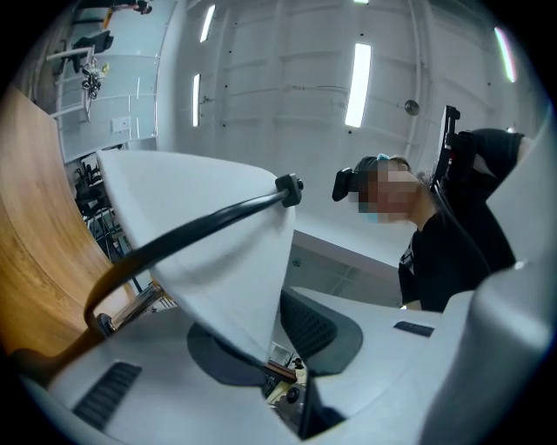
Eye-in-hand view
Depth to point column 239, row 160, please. Around 3.11 m.
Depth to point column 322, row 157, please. Around 2.30 m.
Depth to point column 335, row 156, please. Around 2.17 m.
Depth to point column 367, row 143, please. Around 1.81 m.
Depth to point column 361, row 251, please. Around 1.33 m.
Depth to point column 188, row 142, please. Around 3.28 m.
